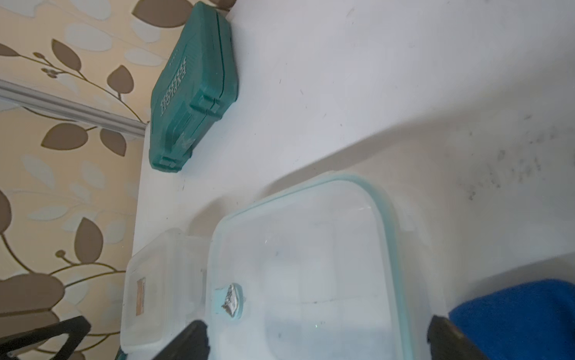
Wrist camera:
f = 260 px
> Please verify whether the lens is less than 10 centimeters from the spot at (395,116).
No.
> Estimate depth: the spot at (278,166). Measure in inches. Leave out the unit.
12
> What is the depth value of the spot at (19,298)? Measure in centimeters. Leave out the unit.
64
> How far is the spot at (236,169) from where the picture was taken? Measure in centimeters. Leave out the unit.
38
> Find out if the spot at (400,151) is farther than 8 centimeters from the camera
Yes.
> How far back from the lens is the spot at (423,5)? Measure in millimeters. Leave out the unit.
206
